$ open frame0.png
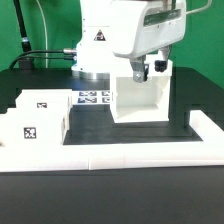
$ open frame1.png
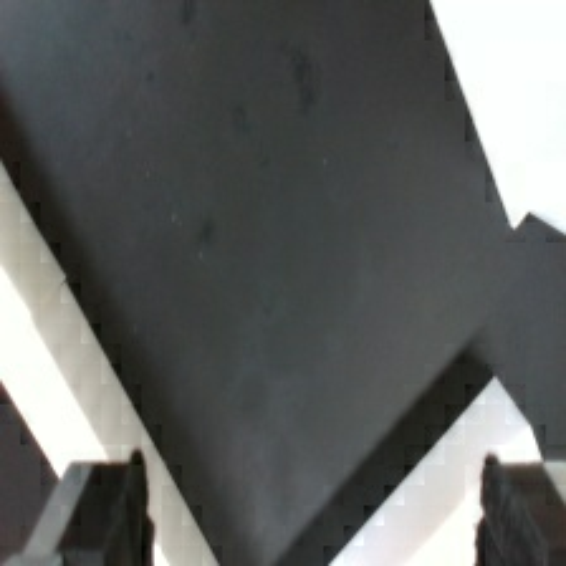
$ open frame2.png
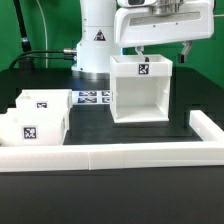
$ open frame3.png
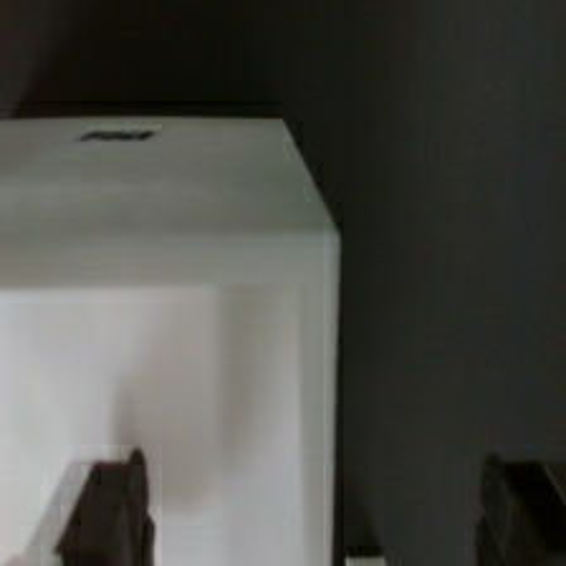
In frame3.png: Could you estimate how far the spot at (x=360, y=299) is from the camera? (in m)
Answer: 0.188 metres
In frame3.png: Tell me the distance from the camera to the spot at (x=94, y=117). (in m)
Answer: 0.166 metres
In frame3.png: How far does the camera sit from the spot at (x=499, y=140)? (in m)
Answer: 0.182 metres
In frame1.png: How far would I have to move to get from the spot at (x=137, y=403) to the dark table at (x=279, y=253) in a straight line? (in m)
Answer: 0.083 metres
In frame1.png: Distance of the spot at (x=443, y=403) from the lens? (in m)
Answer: 0.209 metres
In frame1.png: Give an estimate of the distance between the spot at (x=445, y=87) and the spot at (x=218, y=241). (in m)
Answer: 0.112 metres
